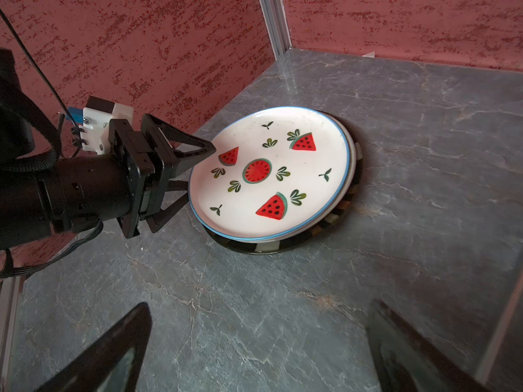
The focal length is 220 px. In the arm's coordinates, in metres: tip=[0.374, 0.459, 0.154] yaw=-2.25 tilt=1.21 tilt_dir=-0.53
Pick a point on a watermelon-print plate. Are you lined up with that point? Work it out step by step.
Watermelon-print plate: at (268, 173)
Going straight down, the gripper lands at: (311, 355)
Error right in the image ≈ -0.018 m
Error up in the image ≈ 0.181 m
Image right, in the arm's axes = (cos(yaw), sin(yaw)) = (cos(-2.25), sin(-2.25)) = (-0.628, -0.778)
Image up, in the arm's axes = (-sin(yaw), cos(yaw)) = (0.778, -0.628)
Move = error right × image right + error up × image up = -0.018 × (-0.628, -0.778) + 0.181 × (0.778, -0.628) = (0.152, -0.100) m
Goal = tip + move = (0.374, 0.459) + (0.152, -0.100) = (0.526, 0.359) m
Length of the move = √(0.152² + (-0.100)²) = 0.182 m
Lined up (within 0.02 m)? 0.182 ≥ 0.02, so no
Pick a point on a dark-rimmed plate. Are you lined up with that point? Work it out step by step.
Dark-rimmed plate: at (261, 246)
Going straight down, the gripper lands at: (311, 355)
Error right in the image ≈ -0.032 m
Error up in the image ≈ 0.087 m
Image right, in the arm's axes = (cos(yaw), sin(yaw)) = (cos(-2.25), sin(-2.25)) = (-0.628, -0.778)
Image up, in the arm's axes = (-sin(yaw), cos(yaw)) = (0.778, -0.628)
Move = error right × image right + error up × image up = -0.032 × (-0.628, -0.778) + 0.087 × (0.778, -0.628) = (0.088, -0.030) m
Goal = tip + move = (0.374, 0.459) + (0.088, -0.030) = (0.462, 0.429) m
Length of the move = √(0.088² + (-0.030)²) = 0.093 m
Lined up (within 0.02 m)? 0.093 ≥ 0.02, so no
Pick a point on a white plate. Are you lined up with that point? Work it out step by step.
White plate: at (352, 166)
Going straight down, the gripper lands at: (311, 355)
Error right in the image ≈ 0.079 m
Error up in the image ≈ 0.149 m
Image right, in the arm's axes = (cos(yaw), sin(yaw)) = (cos(-2.25), sin(-2.25)) = (-0.628, -0.778)
Image up, in the arm's axes = (-sin(yaw), cos(yaw)) = (0.778, -0.628)
Move = error right × image right + error up × image up = 0.079 × (-0.628, -0.778) + 0.149 × (0.778, -0.628) = (0.066, -0.155) m
Goal = tip + move = (0.374, 0.459) + (0.066, -0.155) = (0.440, 0.304) m
Length of the move = √(0.066² + (-0.155)²) = 0.168 m
Lined up (within 0.02 m)? 0.168 ≥ 0.02, so no
